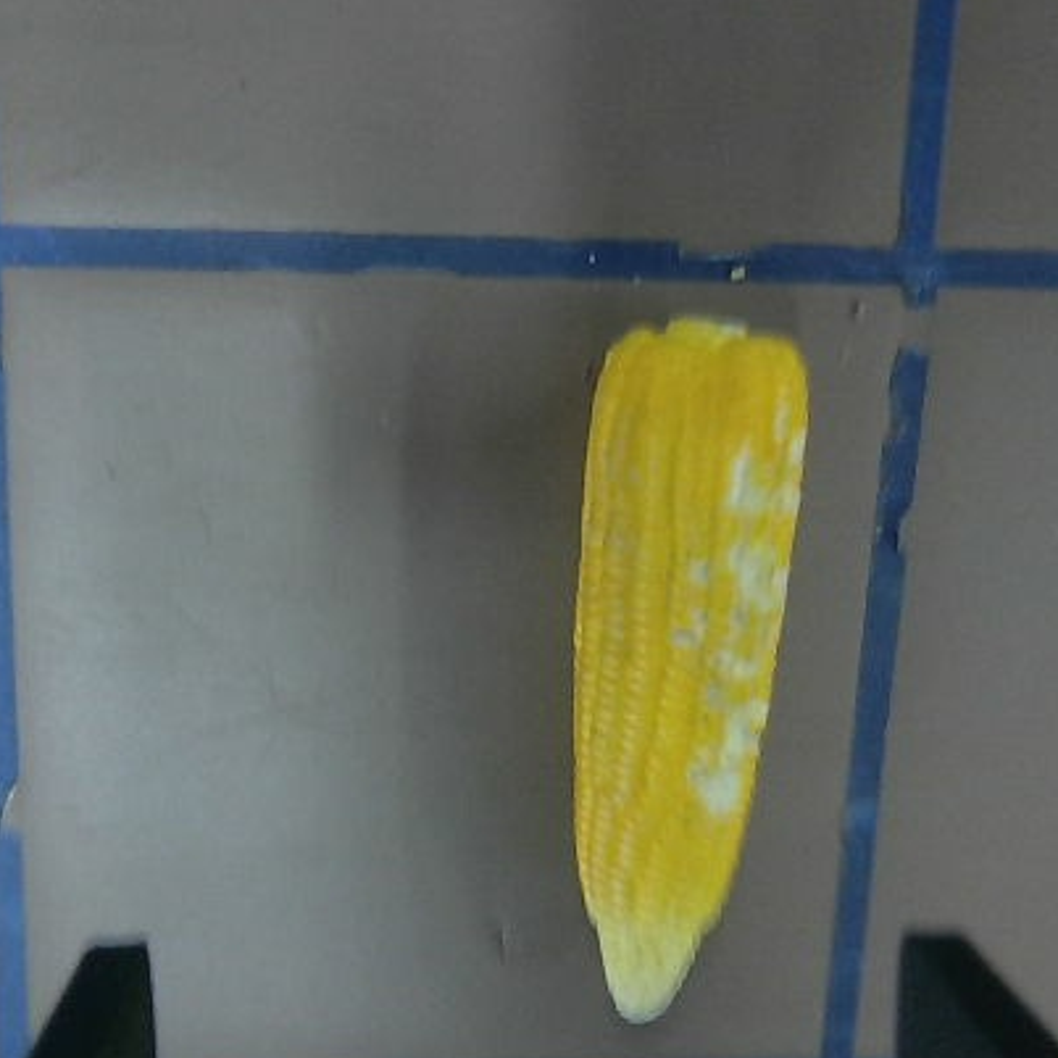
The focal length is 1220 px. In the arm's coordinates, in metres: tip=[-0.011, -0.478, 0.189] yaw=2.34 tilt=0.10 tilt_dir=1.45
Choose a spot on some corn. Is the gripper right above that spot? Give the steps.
Corn: at (696, 430)
Where the gripper would land: (428, 618)
Gap right in the picture ≈ 0.059 m
Gap up in the picture ≈ 0.055 m
Picture right, in the arm's axes = (cos(yaw), sin(yaw)) = (cos(2.34), sin(2.34)) = (-0.696, 0.718)
Picture up, in the arm's axes = (-sin(yaw), cos(yaw)) = (-0.718, -0.696)
Move = gap right × picture right + gap up × picture up = 0.059 × (-0.696, 0.718) + 0.055 × (-0.718, -0.696) = (-0.081, 0.004) m
Goal = tip + move = (-0.011, -0.478) + (-0.081, 0.004) = (-0.092, -0.474) m
Distance to move = √((-0.081)² + 0.004²) = 0.081 m
Lined up (within 0.02 m)? 0.081 ≥ 0.02, so no
